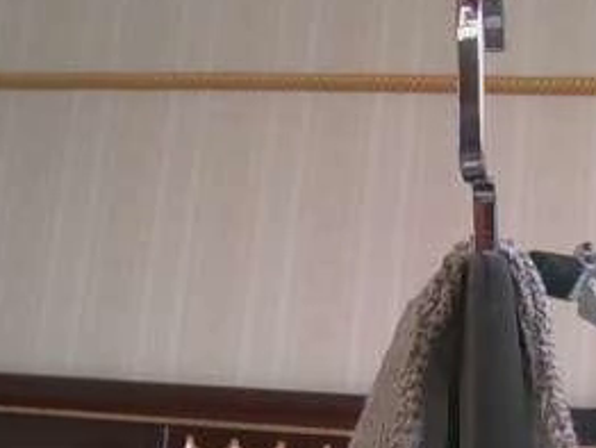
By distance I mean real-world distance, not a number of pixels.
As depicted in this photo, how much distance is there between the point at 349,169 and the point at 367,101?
181mm

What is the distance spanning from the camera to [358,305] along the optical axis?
2.129 meters

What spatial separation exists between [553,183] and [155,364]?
105.2 cm

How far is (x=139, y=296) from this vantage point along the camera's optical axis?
2.304 metres

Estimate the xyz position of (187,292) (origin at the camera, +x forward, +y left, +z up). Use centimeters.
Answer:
(227.0, 26.4, -17.2)

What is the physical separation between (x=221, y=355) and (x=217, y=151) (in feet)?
1.719

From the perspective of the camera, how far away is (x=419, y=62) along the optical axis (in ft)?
7.465

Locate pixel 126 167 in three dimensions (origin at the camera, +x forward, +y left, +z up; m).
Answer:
(2.427, 0.425, 0.135)

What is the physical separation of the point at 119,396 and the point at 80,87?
0.852 m

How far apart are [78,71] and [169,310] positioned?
28.05 inches

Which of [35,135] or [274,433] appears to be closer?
[274,433]

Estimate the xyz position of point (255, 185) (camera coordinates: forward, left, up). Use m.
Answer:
(2.304, 0.097, 0.089)

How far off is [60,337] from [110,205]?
0.355 m

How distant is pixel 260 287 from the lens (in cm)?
221.7

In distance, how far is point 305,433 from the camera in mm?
2016

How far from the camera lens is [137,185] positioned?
240.2 centimetres

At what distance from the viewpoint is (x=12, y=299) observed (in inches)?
94.80

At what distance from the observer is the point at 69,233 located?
7.930ft

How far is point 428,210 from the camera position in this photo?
2.152 metres
